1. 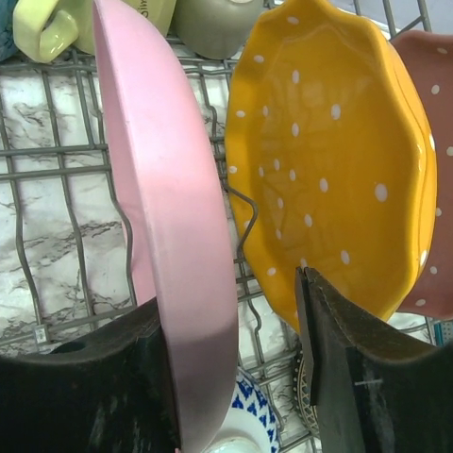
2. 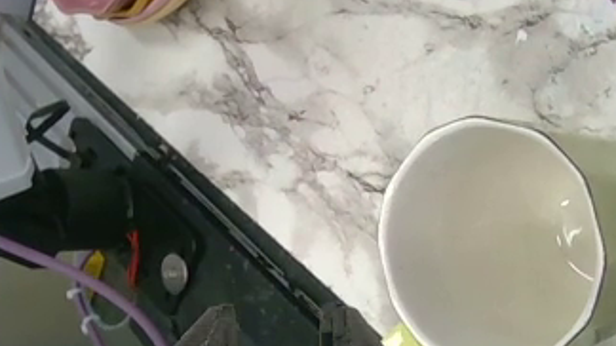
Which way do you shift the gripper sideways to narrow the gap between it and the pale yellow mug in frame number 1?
left
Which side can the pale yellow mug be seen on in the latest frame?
right
